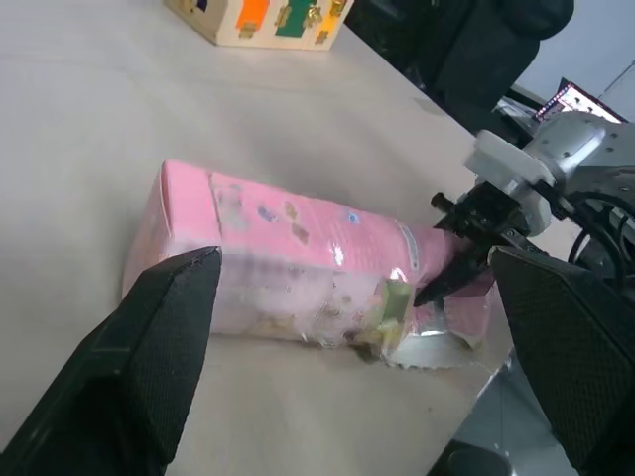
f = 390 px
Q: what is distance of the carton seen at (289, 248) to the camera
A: about 6.7 inches
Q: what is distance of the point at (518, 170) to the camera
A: about 9.0 inches
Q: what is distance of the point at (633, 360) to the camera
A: about 2.3 inches
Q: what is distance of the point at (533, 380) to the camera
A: about 3.2 inches
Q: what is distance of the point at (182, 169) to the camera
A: about 6.5 inches
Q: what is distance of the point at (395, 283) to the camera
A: about 8.1 inches
